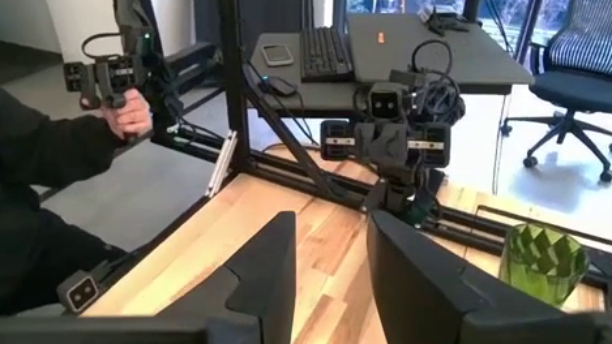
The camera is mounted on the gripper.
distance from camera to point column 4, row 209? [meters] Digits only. 0.914
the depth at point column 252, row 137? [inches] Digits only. 42.4
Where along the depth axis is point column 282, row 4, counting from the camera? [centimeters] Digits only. 348.7
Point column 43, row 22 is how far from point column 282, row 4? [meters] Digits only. 2.226
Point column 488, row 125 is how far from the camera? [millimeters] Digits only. 3032
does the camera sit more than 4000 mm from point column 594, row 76 Nope.
